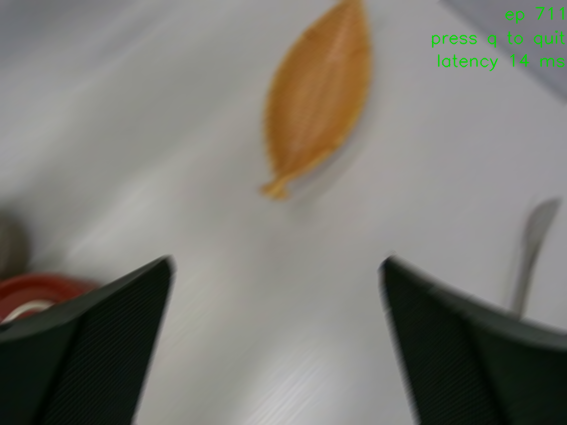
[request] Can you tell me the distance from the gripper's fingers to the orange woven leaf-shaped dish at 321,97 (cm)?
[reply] approx. 30.7 centimeters
